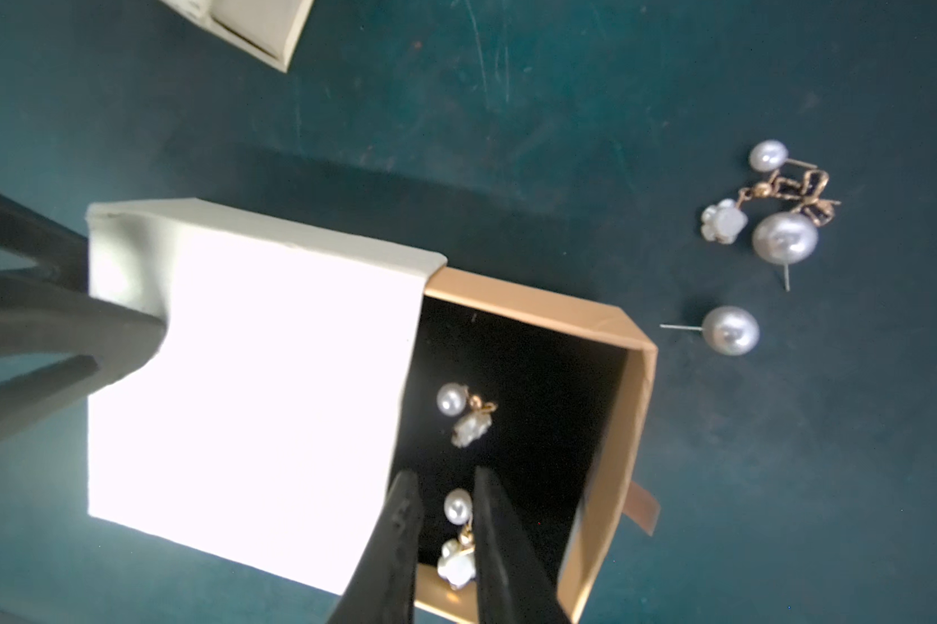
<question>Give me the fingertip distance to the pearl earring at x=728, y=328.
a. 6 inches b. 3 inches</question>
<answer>a.</answer>
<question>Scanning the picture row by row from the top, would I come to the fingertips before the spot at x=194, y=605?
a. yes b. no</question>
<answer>a.</answer>
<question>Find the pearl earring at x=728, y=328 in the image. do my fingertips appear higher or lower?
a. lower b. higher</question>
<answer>a.</answer>
